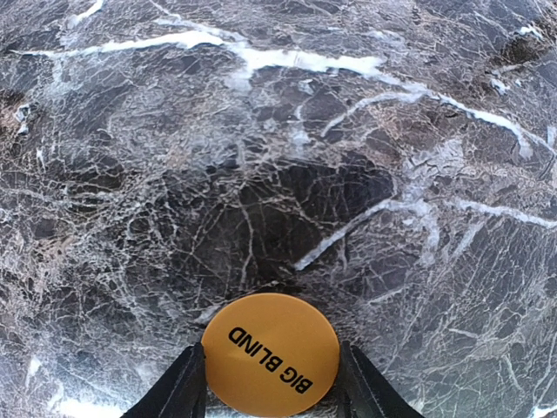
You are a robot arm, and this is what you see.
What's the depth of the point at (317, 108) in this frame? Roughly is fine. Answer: Approx. 11 centimetres.
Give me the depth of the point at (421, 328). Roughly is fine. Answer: Approx. 10 centimetres.
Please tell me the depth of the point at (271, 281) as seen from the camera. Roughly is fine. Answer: Approx. 10 centimetres.
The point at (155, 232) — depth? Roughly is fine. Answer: Approx. 10 centimetres.
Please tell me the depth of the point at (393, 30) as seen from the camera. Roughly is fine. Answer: Approx. 11 centimetres.
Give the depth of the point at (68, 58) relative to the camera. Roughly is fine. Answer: Approx. 11 centimetres.
